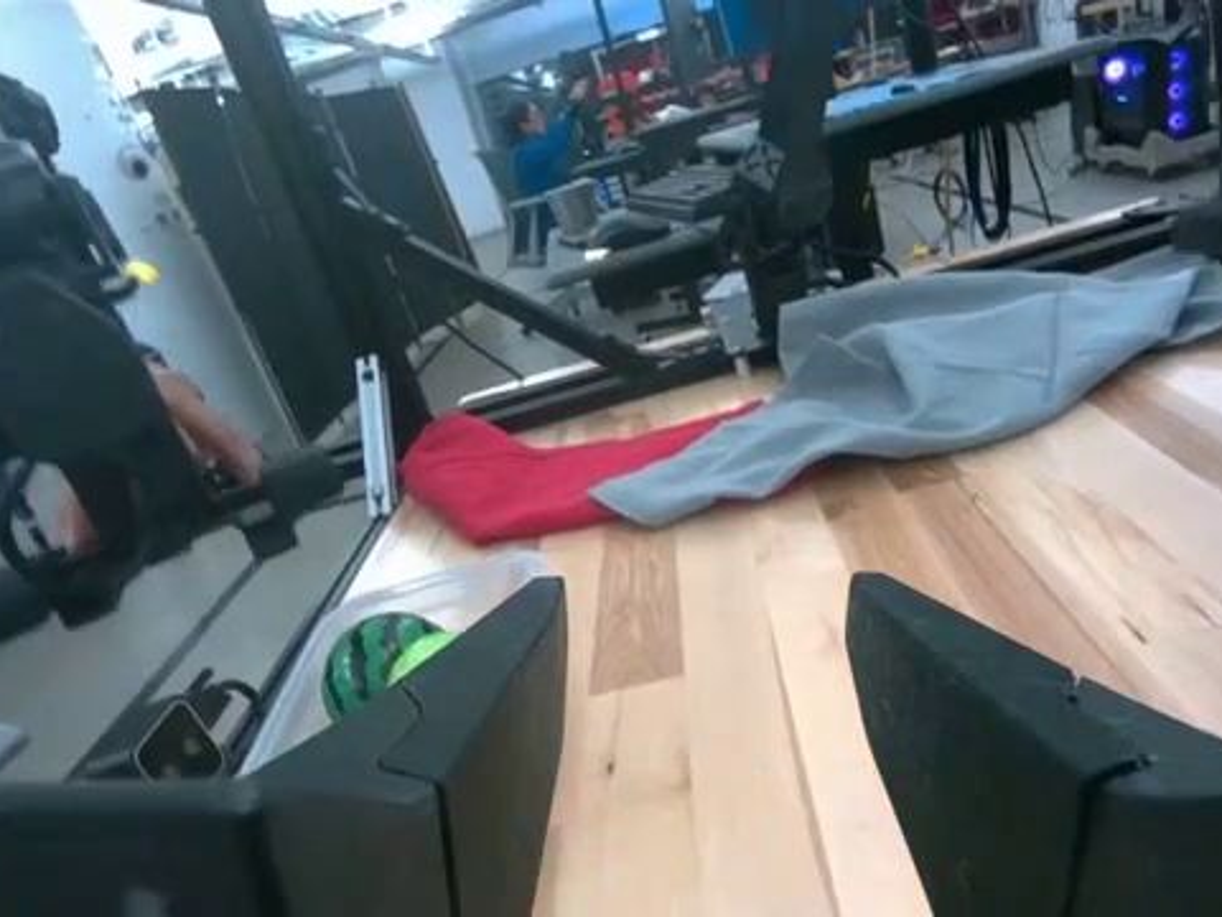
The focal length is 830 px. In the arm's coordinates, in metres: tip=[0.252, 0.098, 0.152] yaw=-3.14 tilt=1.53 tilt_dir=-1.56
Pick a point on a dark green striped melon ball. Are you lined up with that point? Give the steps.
Dark green striped melon ball: pixel (370, 645)
Where the gripper would land, going straight down: below the image
Gap right in the image ≈ -0.159 m
Gap up in the image ≈ 0.206 m
Image right, in the arm's axes = (cos(yaw), sin(yaw)) = (cos(-3.14), sin(-3.14)) = (-1.000, -0.002)
Image up, in the arm's axes = (-sin(yaw), cos(yaw)) = (0.002, -1.000)
Move = gap right · image right + gap up · image up = -0.159 · (-1.000, -0.002) + 0.206 · (0.002, -1.000) = (0.159, -0.206) m
Target = tip + move = (0.252, 0.098) + (0.159, -0.206) = (0.411, -0.108) m
Distance to move = √(0.159² + (-0.206)²) = 0.260 m
Lined up (within 0.02 m)? 0.260 ≥ 0.02, so no
